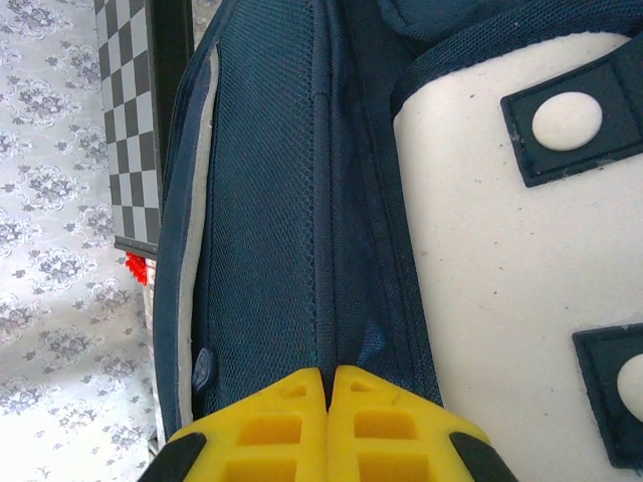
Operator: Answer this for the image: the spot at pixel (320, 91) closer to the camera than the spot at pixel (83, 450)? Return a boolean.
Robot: true
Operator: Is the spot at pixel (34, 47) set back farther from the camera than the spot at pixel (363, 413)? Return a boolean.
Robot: true
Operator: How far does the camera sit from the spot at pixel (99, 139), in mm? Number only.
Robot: 583
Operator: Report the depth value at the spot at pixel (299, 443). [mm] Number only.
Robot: 62
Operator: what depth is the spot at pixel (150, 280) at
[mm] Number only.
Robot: 512
